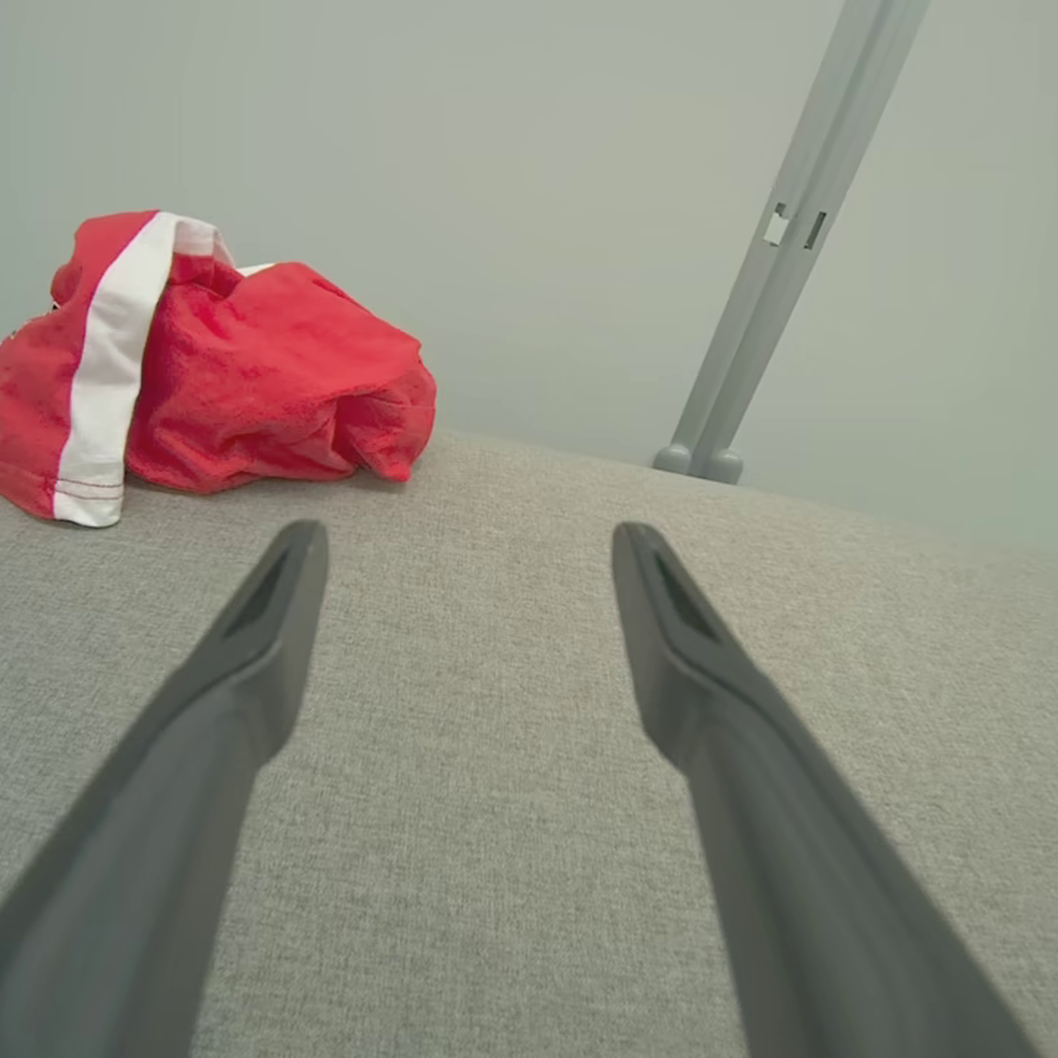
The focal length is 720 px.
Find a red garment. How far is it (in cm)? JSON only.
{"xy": [207, 376], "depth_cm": 30.0}
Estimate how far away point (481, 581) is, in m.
0.301
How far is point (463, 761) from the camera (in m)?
0.228
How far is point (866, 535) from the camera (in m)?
0.426
